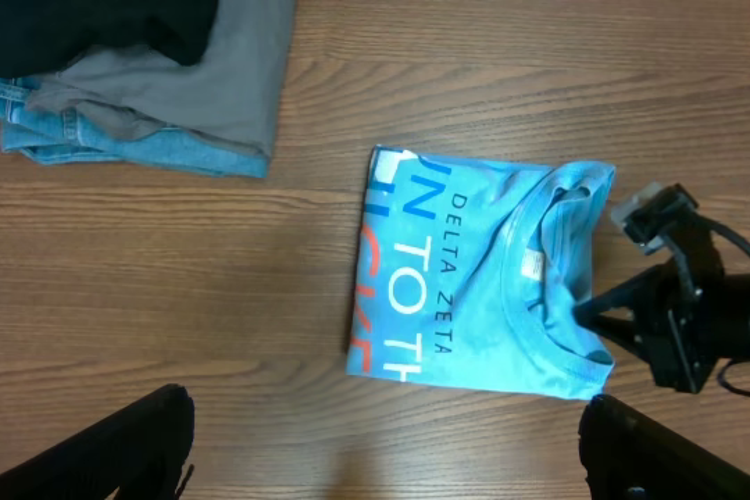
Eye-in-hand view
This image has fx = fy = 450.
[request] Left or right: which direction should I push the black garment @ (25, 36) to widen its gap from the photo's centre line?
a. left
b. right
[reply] a
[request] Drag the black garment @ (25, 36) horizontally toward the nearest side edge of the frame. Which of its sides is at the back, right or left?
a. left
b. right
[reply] b
